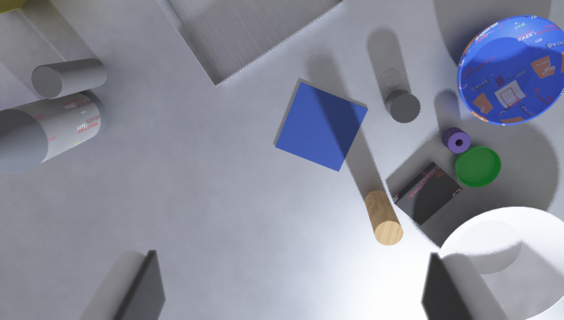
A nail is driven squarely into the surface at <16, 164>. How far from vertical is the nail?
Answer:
66°
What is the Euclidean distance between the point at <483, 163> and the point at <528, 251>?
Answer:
5.3 inches
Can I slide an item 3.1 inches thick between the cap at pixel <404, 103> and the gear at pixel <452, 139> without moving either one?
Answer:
no
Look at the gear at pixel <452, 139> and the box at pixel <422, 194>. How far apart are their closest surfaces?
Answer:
0.9 inches
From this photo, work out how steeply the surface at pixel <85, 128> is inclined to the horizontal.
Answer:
90°
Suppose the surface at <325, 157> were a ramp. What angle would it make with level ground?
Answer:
0°
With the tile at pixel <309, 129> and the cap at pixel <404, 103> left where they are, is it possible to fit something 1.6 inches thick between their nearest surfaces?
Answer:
no
